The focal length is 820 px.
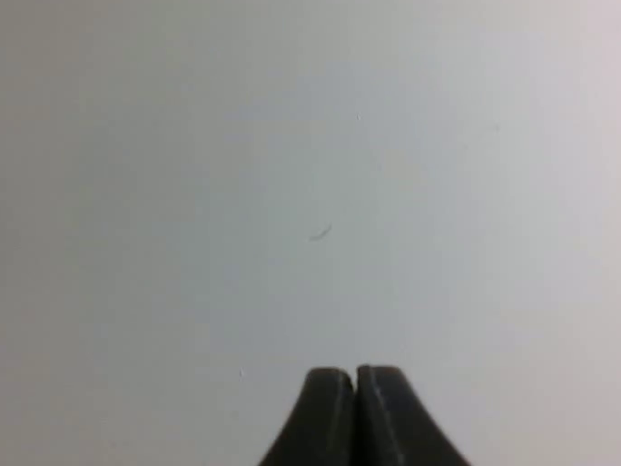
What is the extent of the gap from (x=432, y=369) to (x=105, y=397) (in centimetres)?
34.4

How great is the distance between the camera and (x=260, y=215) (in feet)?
2.747

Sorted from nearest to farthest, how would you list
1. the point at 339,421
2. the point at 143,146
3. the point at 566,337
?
the point at 339,421 → the point at 566,337 → the point at 143,146

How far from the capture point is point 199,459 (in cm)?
86.1

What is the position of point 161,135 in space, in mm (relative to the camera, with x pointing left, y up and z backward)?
(154, 101, -854)

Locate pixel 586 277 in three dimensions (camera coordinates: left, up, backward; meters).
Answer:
(-0.261, -0.042, -0.777)

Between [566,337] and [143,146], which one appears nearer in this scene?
[566,337]

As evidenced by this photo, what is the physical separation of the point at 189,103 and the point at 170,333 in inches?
9.44

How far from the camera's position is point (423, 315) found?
0.805m

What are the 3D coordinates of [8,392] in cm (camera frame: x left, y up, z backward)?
(32.2, -17.0, -89.4)

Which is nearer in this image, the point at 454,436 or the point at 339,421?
the point at 339,421

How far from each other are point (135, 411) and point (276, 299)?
7.60 inches

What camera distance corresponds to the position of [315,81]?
32.38 inches

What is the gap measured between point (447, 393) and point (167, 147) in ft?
1.233

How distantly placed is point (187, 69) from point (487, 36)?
30.4cm

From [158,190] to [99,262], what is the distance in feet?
0.326

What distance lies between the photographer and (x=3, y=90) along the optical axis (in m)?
0.882

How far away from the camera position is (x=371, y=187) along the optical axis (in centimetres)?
81.3

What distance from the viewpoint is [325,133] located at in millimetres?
821

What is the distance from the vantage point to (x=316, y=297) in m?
0.828

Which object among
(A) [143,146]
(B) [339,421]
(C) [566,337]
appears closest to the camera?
(B) [339,421]

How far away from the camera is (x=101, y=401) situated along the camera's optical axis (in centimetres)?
87.8
